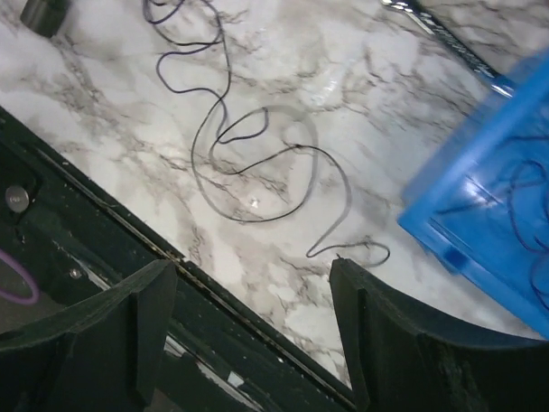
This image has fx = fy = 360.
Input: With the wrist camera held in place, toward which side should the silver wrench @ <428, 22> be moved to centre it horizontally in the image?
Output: left
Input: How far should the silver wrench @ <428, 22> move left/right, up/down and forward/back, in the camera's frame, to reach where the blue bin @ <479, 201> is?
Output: right by 0.046 m, then down by 0.137 m, then forward by 0.010 m
